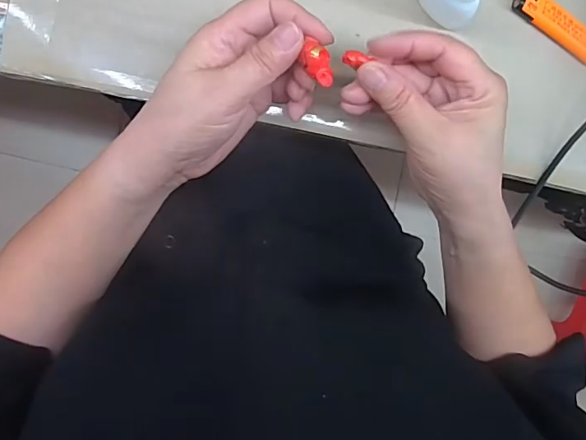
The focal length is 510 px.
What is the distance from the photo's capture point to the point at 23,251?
0.284 metres

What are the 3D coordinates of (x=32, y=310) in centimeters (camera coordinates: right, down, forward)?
(-16.2, 6.1, 28.4)

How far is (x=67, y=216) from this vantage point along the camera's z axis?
0.904ft

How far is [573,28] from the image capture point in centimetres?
30.4

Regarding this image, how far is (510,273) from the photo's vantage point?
12.14 inches

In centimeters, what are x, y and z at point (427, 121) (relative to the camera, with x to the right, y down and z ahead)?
(7.0, -5.0, 25.2)

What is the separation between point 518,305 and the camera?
0.319 meters

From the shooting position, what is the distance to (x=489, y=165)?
0.843ft

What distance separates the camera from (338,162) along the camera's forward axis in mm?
495

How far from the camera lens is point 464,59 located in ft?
0.791

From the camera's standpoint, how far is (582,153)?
336 mm
